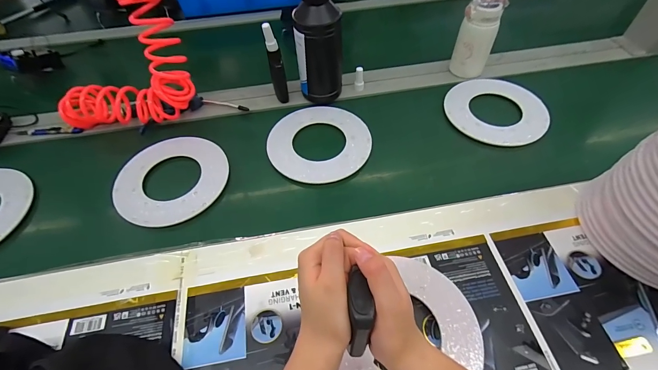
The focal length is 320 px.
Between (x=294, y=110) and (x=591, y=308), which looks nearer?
(x=591, y=308)

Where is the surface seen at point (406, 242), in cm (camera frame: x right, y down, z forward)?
(11.6, 8.6, 48.7)

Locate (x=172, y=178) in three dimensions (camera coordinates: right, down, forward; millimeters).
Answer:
(-274, -12, 568)

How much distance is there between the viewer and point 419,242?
48.7cm

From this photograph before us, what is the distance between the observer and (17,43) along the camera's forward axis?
0.74m

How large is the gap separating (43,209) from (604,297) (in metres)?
0.87

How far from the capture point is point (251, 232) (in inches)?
20.95

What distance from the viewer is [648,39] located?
0.75 m

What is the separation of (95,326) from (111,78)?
1.04m

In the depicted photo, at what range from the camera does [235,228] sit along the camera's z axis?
0.53 meters

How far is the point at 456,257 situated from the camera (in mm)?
472

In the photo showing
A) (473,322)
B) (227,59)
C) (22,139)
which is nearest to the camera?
(473,322)

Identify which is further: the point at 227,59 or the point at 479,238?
the point at 227,59

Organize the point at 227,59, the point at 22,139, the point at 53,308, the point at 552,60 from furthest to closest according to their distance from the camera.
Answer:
the point at 227,59
the point at 552,60
the point at 22,139
the point at 53,308

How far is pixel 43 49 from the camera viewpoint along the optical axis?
770 mm

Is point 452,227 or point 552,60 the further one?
point 552,60

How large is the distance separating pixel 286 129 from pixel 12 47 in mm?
672

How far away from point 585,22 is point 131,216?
4.888 feet

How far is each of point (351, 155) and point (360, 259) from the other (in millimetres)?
333

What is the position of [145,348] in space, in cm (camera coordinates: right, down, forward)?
(-22.5, 20.0, 39.7)

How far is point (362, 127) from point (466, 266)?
0.31 m

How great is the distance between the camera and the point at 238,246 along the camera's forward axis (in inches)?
19.32

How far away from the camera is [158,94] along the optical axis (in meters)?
0.60
